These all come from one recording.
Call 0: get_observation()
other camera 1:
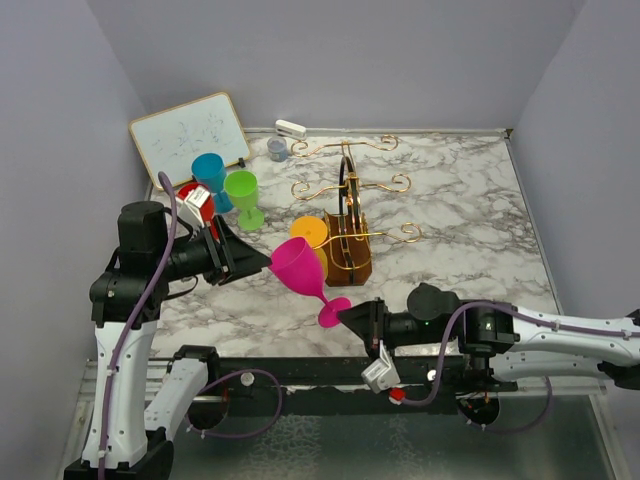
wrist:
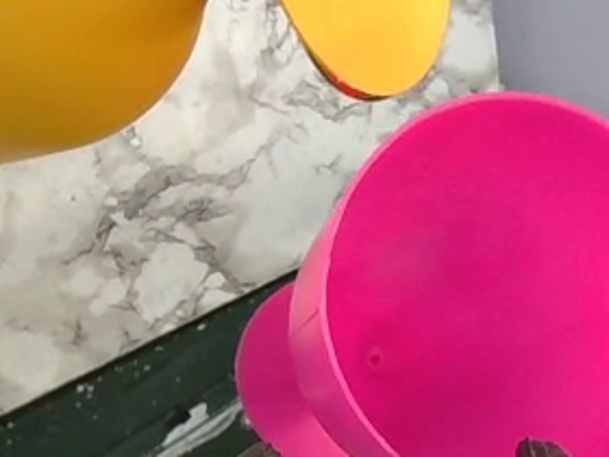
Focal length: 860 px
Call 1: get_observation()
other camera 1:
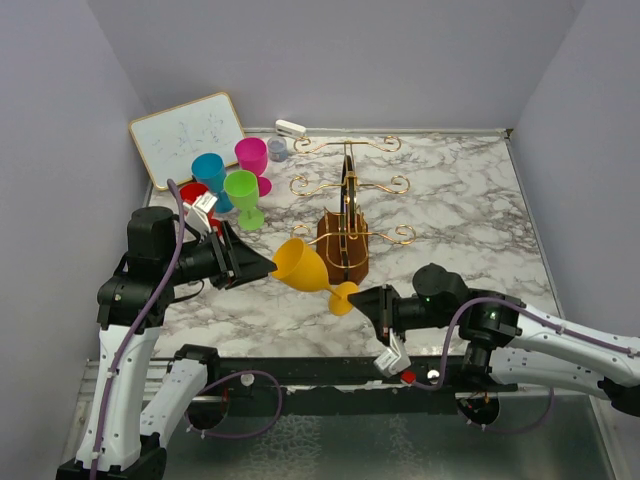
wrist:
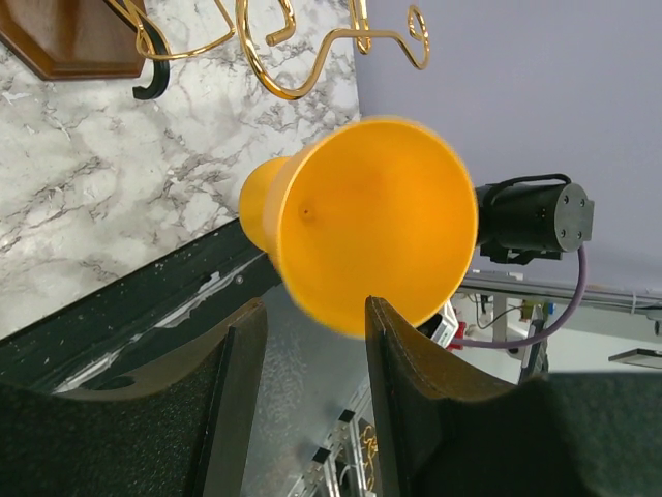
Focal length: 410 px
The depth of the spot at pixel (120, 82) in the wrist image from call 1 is 387 millimetres.
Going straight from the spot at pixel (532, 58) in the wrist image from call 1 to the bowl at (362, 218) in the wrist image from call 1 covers 651 millimetres.
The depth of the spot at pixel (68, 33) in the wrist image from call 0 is 240 millimetres.
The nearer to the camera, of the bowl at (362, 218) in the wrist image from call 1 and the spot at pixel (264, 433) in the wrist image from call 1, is the bowl at (362, 218) in the wrist image from call 1.
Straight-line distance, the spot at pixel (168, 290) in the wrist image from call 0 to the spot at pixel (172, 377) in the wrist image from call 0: 53 millimetres.
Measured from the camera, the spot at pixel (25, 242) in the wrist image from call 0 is 458 millimetres away.
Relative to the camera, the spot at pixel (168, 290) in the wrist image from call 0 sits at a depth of 529 millimetres.
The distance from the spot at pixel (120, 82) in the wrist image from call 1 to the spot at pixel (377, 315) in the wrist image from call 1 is 392 millimetres.
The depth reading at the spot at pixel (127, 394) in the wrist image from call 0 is 505 millimetres.
